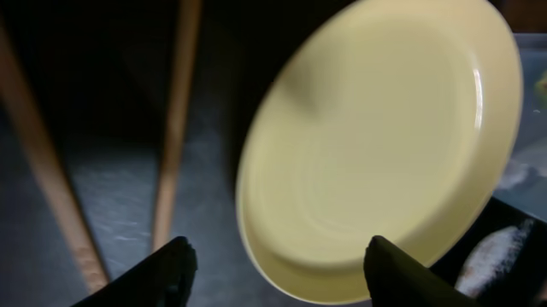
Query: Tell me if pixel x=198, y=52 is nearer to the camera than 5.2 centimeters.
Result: No
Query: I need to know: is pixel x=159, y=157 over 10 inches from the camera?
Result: No
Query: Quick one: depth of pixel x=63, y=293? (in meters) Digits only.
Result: 0.120
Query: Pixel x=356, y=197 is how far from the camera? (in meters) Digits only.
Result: 0.177
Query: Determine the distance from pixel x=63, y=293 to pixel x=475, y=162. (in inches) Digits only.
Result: 9.7
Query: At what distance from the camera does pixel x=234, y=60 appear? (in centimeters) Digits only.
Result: 11.9
